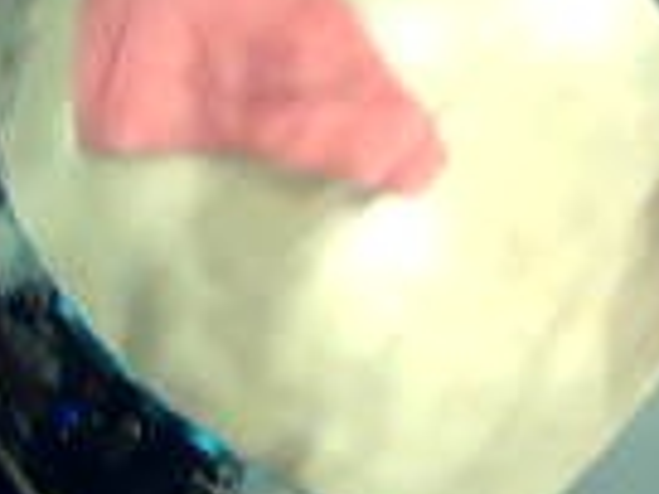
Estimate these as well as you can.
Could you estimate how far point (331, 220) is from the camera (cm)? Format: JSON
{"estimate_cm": 36.5}
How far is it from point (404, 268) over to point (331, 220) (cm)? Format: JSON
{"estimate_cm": 8.2}
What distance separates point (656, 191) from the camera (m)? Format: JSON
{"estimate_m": 0.307}
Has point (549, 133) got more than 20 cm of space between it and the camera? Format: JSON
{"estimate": true}
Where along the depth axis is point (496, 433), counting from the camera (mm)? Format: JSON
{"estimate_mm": 435}
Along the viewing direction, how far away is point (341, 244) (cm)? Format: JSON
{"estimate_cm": 37.2}
